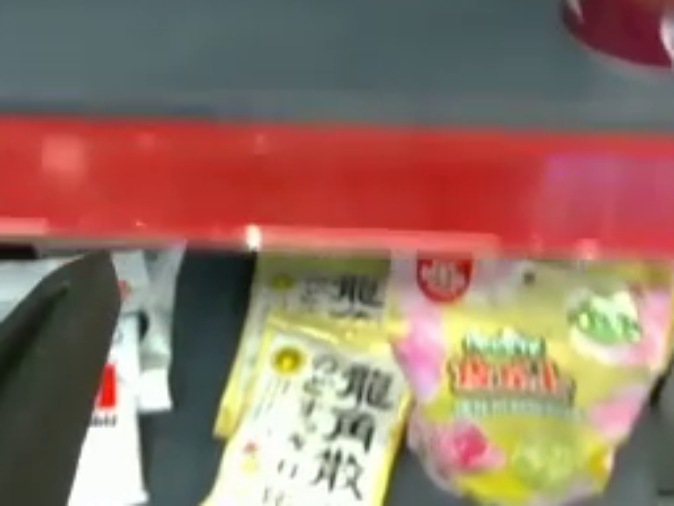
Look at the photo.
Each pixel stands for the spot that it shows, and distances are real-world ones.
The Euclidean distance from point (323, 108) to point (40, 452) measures 19.7 cm.
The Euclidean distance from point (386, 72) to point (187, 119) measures 6.7 cm.
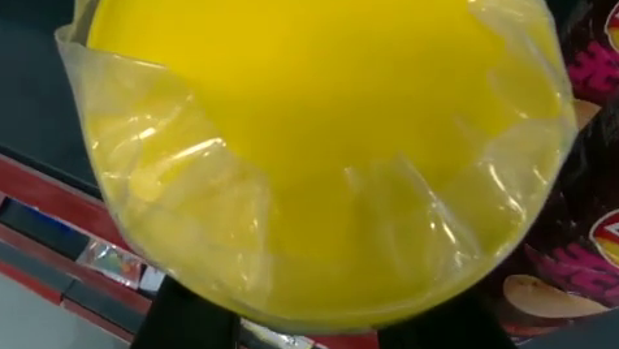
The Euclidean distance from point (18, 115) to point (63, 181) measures 10.0 cm.
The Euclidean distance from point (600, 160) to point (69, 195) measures 35.2 cm.
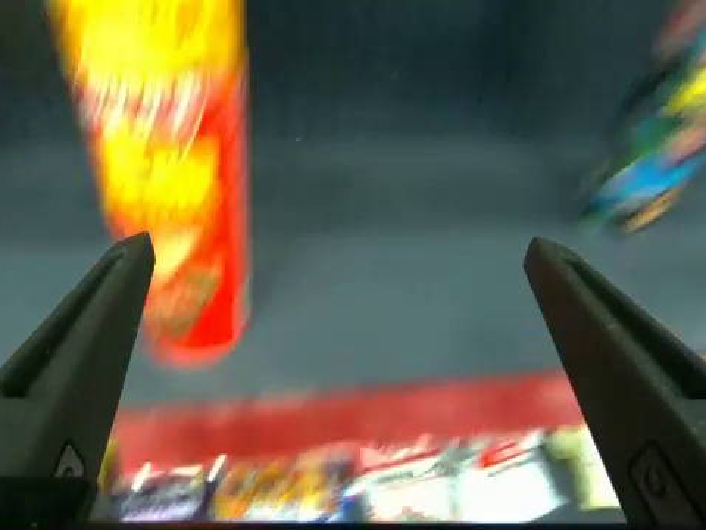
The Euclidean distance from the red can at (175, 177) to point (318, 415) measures 15.3 cm.
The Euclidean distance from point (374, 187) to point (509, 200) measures 12.3 cm.
